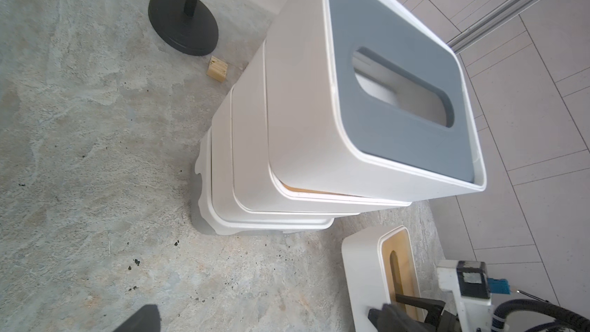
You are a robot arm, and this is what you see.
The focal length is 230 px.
For alignment with the small wooden cube at 216,71, how should the TCP move sideways and vertically in the tool frame?
a: left 9.0 cm, then down 6.2 cm
b: right 9.0 cm, then down 6.2 cm
c: right 9.0 cm, then up 6.2 cm
d: left 9.0 cm, then up 6.2 cm
d: left 9.0 cm, then up 6.2 cm
Where does the grey lid at 393,135 sit laterally compared with the fingertips?
a: right 7.4 cm
b: left 7.4 cm
a: right 7.4 cm
If I'm looking through this camera, how far away is the small wooden cube at 216,71?
a: 83.5 cm
b: 38.8 cm
b: 38.8 cm
up or down, gripper frame, gripper line to the grey lid at 393,135, how far
a: up 4.6 cm
b: down 4.6 cm
a: up 4.6 cm
